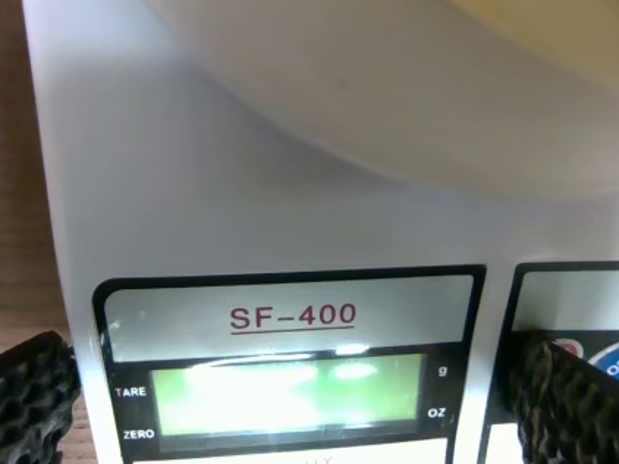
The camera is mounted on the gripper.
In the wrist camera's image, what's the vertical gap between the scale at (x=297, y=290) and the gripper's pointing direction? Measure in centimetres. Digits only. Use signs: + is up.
+2.3
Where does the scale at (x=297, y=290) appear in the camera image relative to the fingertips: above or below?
above
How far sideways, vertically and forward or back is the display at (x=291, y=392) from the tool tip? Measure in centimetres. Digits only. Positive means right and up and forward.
-0.1, +0.0, -0.6
